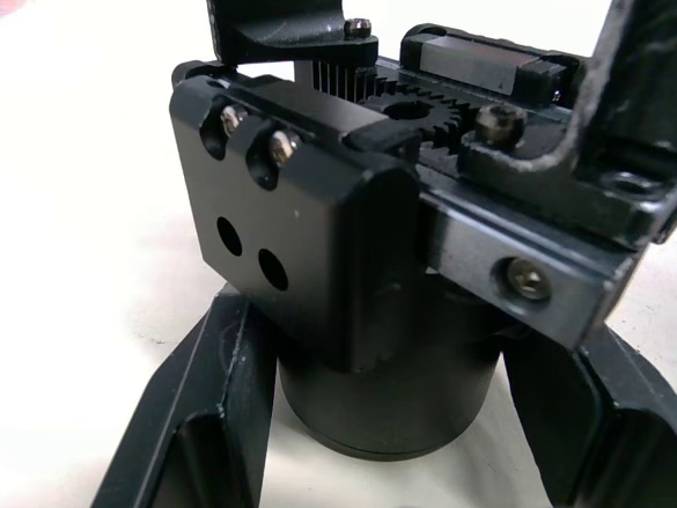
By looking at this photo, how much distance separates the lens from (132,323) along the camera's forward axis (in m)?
0.114

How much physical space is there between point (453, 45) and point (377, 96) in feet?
0.052

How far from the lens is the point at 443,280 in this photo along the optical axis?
61mm

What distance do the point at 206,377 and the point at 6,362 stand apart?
0.073 m

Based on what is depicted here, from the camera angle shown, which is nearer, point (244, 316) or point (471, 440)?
point (244, 316)

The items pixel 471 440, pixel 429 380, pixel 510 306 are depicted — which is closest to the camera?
pixel 510 306

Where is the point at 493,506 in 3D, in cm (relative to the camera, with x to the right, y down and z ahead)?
(2.9, 4.8, 8.5)

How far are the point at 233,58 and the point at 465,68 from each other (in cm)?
3.9

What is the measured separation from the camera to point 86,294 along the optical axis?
0.121 meters

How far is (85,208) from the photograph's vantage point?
15.3 cm

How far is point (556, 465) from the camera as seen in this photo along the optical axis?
69 millimetres

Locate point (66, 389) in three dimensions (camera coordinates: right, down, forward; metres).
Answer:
(-0.059, 0.029, 0.099)

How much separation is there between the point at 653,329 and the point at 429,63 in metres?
0.097

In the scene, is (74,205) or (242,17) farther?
(74,205)

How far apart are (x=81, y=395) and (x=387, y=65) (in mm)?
93

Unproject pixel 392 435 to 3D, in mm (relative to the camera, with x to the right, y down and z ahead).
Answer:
(10, 33, 83)

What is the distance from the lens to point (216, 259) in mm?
72

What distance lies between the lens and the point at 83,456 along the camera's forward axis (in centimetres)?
8.9

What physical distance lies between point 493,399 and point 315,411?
0.043m

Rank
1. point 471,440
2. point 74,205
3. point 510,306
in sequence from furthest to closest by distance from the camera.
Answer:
point 74,205
point 471,440
point 510,306

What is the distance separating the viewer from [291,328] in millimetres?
65

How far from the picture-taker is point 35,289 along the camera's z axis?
12.2 cm
